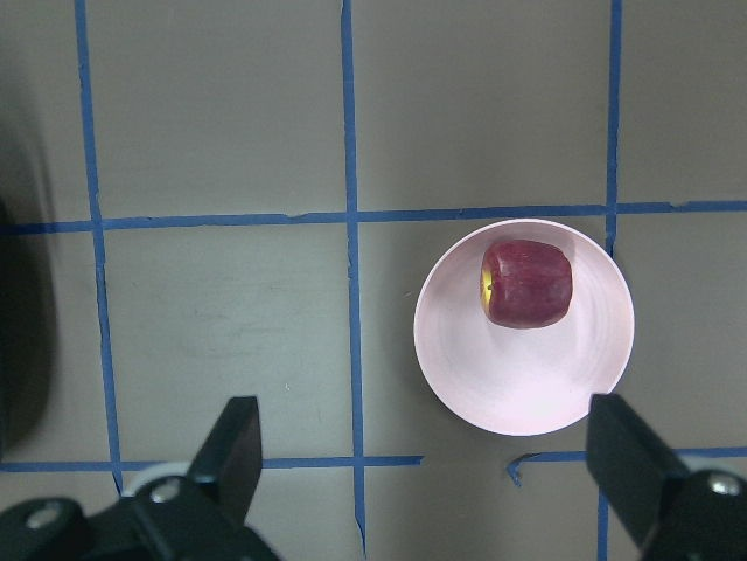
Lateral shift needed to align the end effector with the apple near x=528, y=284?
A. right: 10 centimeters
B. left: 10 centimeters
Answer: A
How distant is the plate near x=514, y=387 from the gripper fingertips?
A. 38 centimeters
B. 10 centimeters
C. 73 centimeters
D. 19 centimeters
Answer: A
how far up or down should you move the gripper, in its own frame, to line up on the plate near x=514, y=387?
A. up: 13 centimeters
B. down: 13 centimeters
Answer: B
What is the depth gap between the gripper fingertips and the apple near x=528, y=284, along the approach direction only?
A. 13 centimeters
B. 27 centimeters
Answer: B
